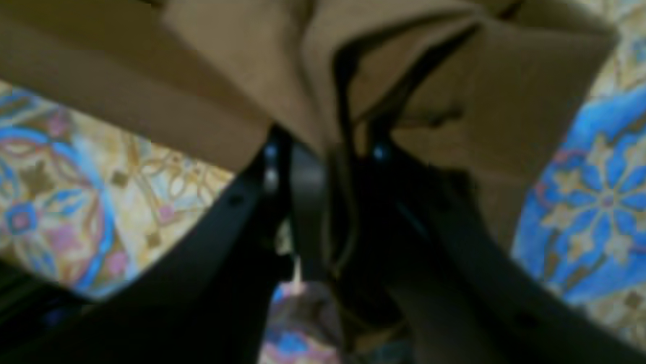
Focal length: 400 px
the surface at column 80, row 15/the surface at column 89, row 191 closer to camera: surface at column 80, row 15
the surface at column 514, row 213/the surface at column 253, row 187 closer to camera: surface at column 253, row 187
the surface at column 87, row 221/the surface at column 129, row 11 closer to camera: surface at column 129, row 11
